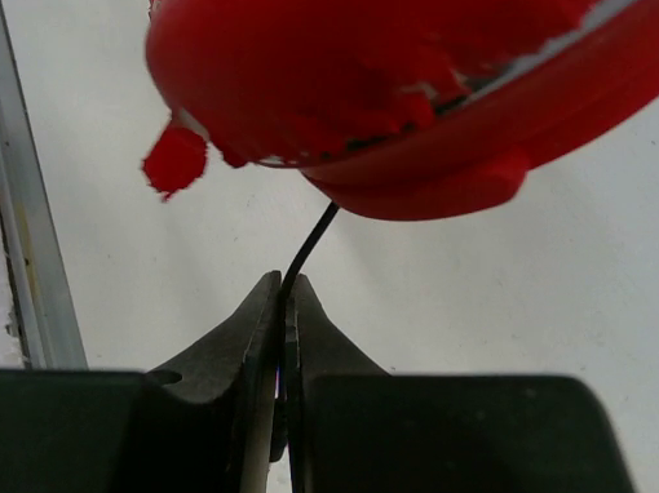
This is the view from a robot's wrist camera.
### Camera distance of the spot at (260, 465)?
I'd say 7.3 cm.

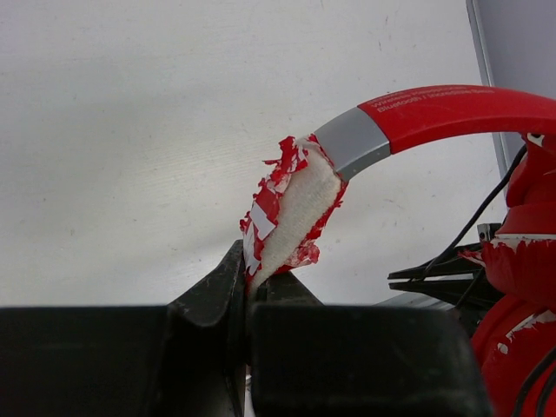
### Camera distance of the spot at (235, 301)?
I'd say 8.7 cm.

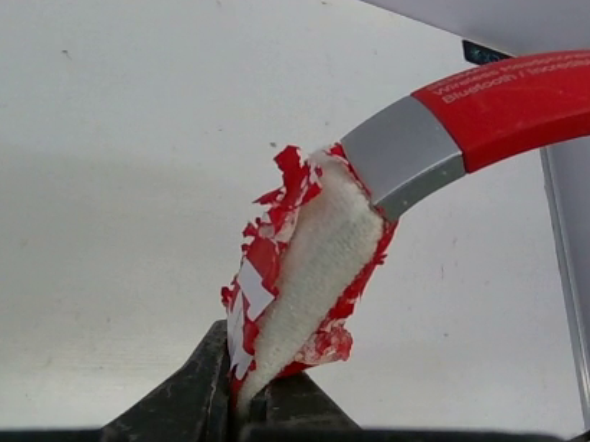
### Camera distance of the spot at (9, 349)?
I'd say 40.7 cm.

